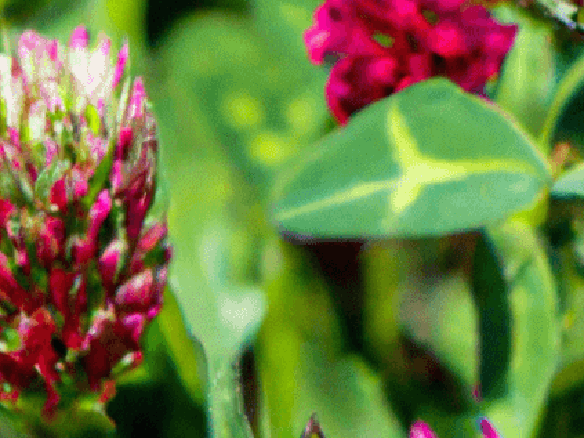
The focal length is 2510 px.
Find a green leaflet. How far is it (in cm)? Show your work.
Location: (413, 169)
Edge pixels: (275, 201), (534, 147)
Size in pixels = sqrt((534 - 275)**2 + (201 - 147)**2) = 265 px
Real size ~ 2.1 cm
Depth = focal length * real size / size in pixels = 2510 * 2.1 / 265 = 19.9 cm
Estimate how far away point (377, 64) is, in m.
0.212
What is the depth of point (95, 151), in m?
0.186
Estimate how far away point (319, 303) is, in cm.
26.8
